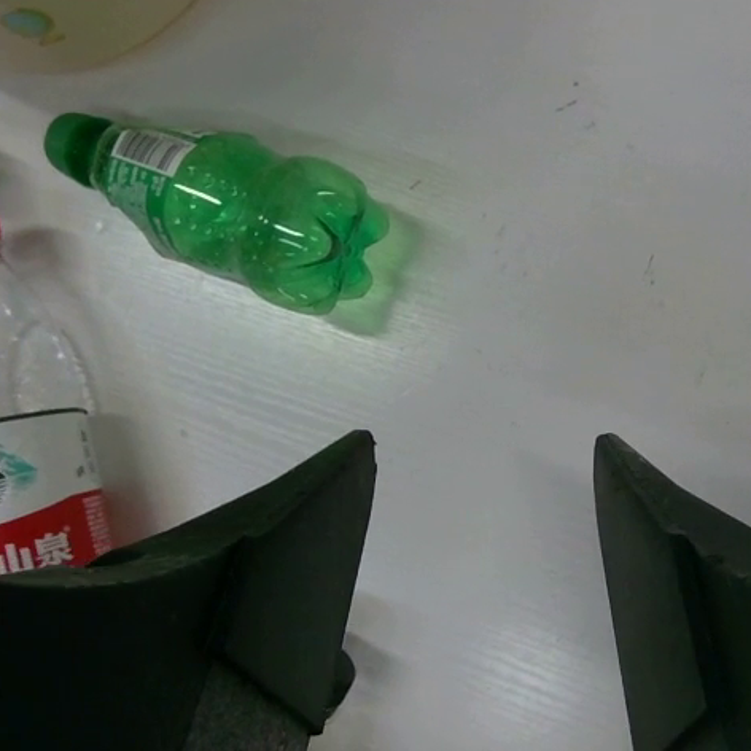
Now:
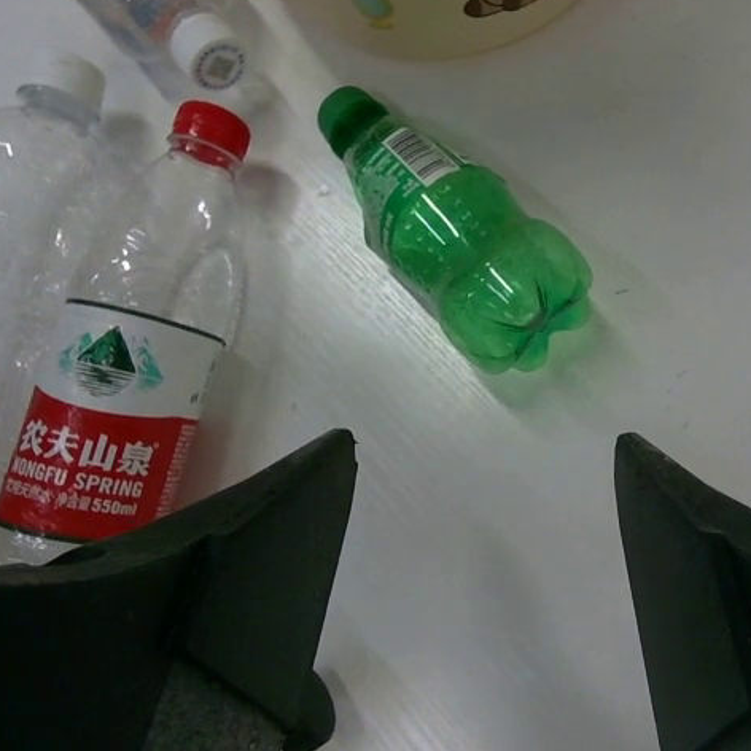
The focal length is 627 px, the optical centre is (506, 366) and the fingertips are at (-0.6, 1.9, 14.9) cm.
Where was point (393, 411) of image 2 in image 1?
[272, 391]
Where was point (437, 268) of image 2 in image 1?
[223, 245]
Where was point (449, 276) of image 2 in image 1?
[236, 247]
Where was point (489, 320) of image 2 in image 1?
[295, 268]
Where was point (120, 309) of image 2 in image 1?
out of view
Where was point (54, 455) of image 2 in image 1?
out of view
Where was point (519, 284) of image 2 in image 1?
[300, 223]
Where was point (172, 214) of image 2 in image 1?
out of view
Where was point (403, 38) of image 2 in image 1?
[85, 42]
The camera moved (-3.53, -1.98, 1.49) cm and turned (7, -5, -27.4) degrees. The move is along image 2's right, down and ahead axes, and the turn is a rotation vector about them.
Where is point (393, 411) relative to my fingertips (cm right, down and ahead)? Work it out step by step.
Same point in image 1: (272, 391)
Lens distortion: small
With the camera's turn undone = (272, 391) rotated by (-7, 5, 27.4) degrees = (327, 368)
Disparity in x = 327 - 393 = -66 px
Pixels from centre = 327 - 506 = -179 px
Depth = (focal length * move right - pixels from centre * move ahead) / disparity = (627 * (-3.53) - (-179) * 1.49) / (-66) = (-2213.31 - (-266.71)) / (-66) = -1946.6 / (-66) = 29.5 cm
Right of the camera = (x - centre x) * depth / focal length = (393 - 506) * 29.5 / 627 = -5.3 cm
Down from the camera = (y - centre y) * depth / focal length = (411 - 366) * 29.5 / 627 = 2.1 cm
Offset = (right, down, depth) - fingertips = (-5.3, 2.1, 29.5) - (-0.6, 1.9, 14.9) = (-4.7, 0.2, 14.6) cm
Between the fingers? no
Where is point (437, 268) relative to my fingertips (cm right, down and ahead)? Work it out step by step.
Same point in image 1: (223, 245)
Lens distortion: small
With the camera's turn undone = (223, 245) rotated by (-7, 5, 27.4) degrees = (355, 226)
Disparity in x = 355 - 437 = -82 px
Pixels from centre = 355 - 506 = -151 px
Depth = (focal length * move right - pixels from centre * move ahead) / disparity = (627 * (-3.53) - (-151) * 1.49) / (-82) = (-2213.31 - (-224.99)) / (-82) = -1988.32 / (-82) = 24.2 cm
Right of the camera = (x - centre x) * depth / focal length = (437 - 506) * 24.2 / 627 = -2.7 cm
Down from the camera = (y - centre y) * depth / focal length = (268 - 366) * 24.2 / 627 = -3.8 cm
Offset = (right, down, depth) - fingertips = (-2.7, -3.8, 24.2) - (-0.6, 1.9, 14.9) = (-2.1, -5.7, 9.3) cm
Between the fingers? no
